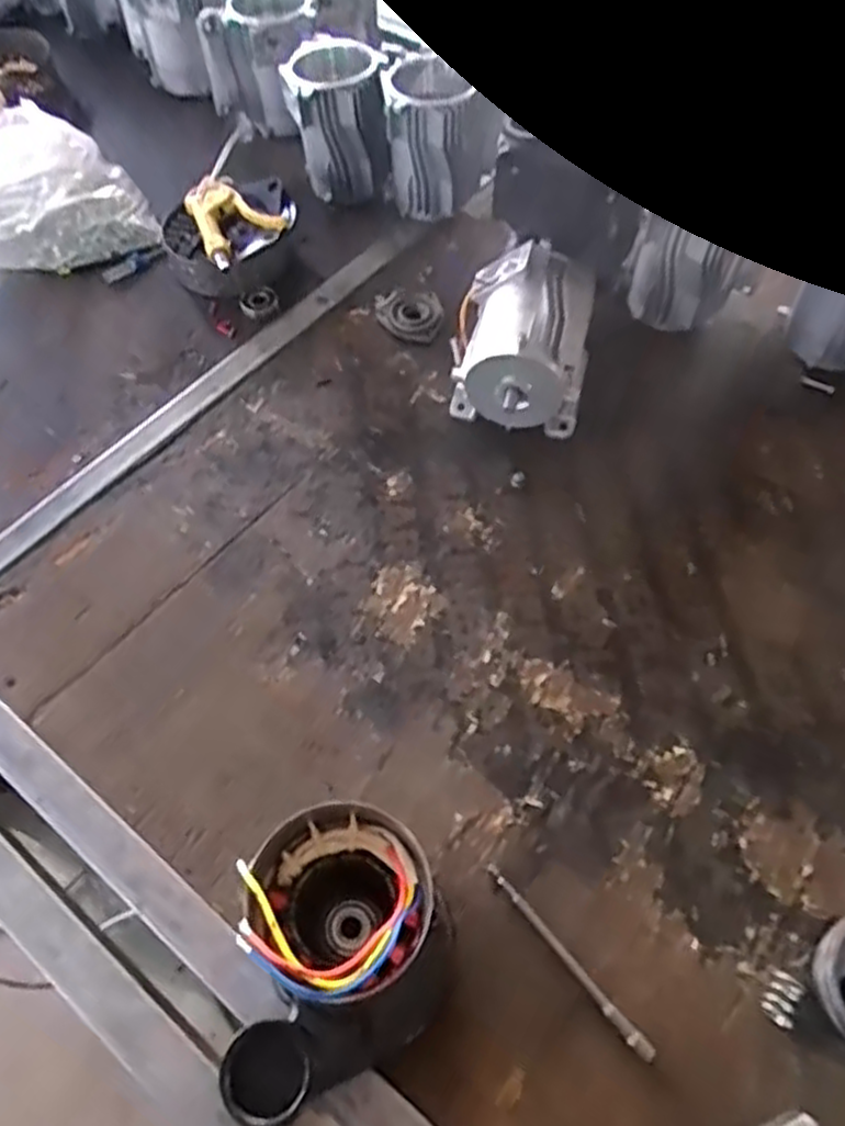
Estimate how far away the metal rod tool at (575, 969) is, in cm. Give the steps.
Edges: (486, 870), (654, 1061)
Real span across the view ≈ 16.8 cm
Apparent span = √((654 − 486)² + (1061 − 870)²) = 254 px
Focal length ≈ 800 px
Distance = focal length × real span / apparent span = 800 × 16.8 / 254 = 52.9 cm
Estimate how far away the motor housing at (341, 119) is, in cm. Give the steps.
Edges: (329, 34), (337, 204)
Real span across the view ≈ 19.5 cm
Apparent span = √((337 − 329)² + (204 − 34)²) = 170 px
Distance = focal length × real span / apparent span = 800 × 19.5 / 170 = 91.8 cm
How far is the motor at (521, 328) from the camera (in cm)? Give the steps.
Edges: (524, 241), (524, 429)
Real span across the view ≈ 17.7 cm
Apparent span = 429 − 241 = 188 px
Distance = focal length × real span / apparent span = 800 × 17.7 / 188 = 75.3 cm
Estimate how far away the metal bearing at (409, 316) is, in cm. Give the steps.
Edges: (374, 314), (444, 314)
Real span across the view ≈ 7.4 cm
Apparent span = 444 − 374 = 70 px
Distance = focal length × real span / apparent span = 800 × 7.4 / 70 = 84.6 cm
